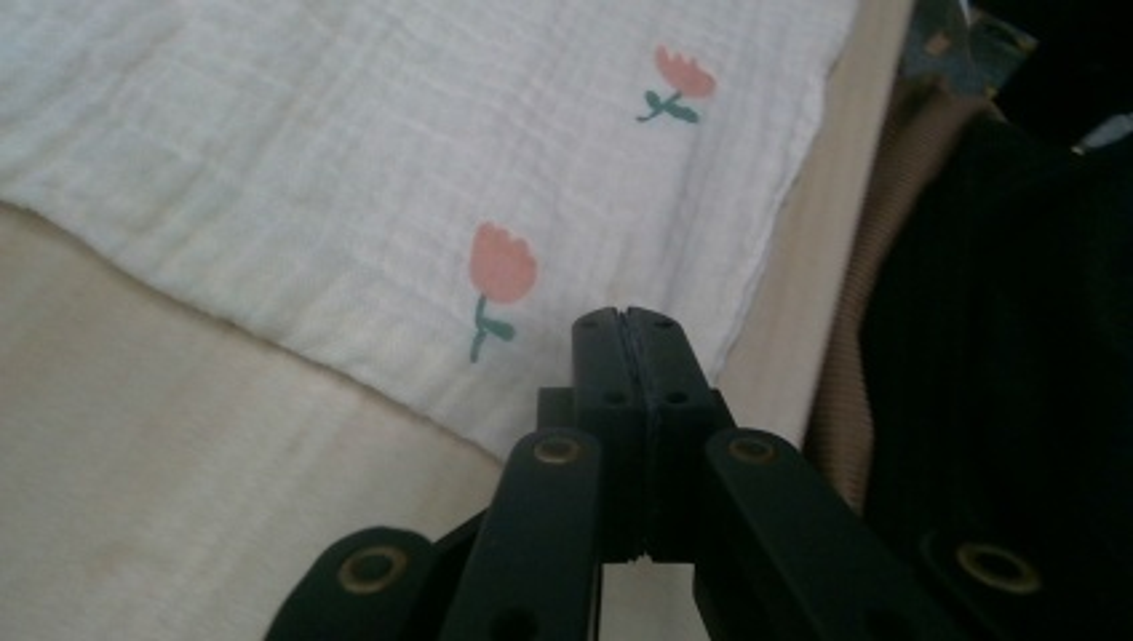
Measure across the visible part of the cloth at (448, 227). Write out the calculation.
True size ~ 14.8 cm
Edges: (62, 227), (770, 227)
Size in the image = 770 - 62 = 708 px
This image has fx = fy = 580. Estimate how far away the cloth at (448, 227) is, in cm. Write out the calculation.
Distance = focal length * true size / size in the image = 580 * 14.8 / 708 = 12.1 cm
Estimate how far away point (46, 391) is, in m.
0.094
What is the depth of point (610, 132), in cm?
14.2
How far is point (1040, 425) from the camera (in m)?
0.181
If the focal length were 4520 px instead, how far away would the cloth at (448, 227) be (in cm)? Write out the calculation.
Distance = focal length * true size / size in the image = 4520 * 14.8 / 708 = 94.5 cm
